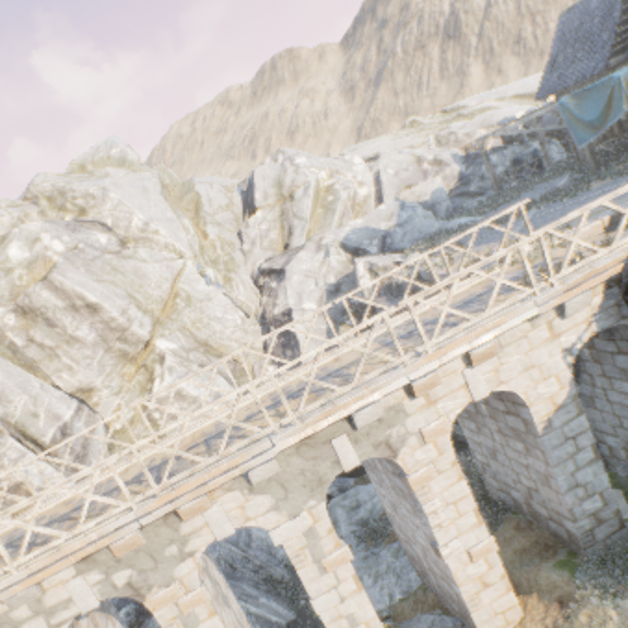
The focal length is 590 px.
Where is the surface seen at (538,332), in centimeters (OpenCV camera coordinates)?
(459, 48, 1309)

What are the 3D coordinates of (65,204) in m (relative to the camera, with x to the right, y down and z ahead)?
(-13.27, -5.70, 31.11)

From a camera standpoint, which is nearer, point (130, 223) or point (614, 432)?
point (614, 432)

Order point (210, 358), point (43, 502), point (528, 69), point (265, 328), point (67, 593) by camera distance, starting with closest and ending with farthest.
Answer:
point (67, 593) < point (43, 502) < point (210, 358) < point (265, 328) < point (528, 69)

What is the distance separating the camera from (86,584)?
35.1 feet

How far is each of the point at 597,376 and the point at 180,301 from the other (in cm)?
1891

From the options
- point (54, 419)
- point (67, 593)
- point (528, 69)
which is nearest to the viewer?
point (67, 593)

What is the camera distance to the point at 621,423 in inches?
624

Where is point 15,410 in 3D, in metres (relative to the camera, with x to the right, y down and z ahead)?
(-11.42, 3.67, 21.18)

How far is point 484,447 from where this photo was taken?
53.5 ft

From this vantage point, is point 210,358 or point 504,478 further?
point 210,358

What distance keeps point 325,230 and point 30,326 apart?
15336mm

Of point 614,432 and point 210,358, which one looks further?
point 210,358

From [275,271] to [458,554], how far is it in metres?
20.0

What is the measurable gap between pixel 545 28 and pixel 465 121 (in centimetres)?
4222

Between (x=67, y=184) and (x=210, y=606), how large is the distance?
26.2 meters

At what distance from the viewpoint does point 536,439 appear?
13.5 meters

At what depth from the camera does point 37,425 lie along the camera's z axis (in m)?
21.5

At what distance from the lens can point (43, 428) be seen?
21492 millimetres

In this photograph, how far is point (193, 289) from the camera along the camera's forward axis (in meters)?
29.4

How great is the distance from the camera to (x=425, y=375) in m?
12.3

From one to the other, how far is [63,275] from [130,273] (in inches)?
129

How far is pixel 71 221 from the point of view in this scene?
29268mm
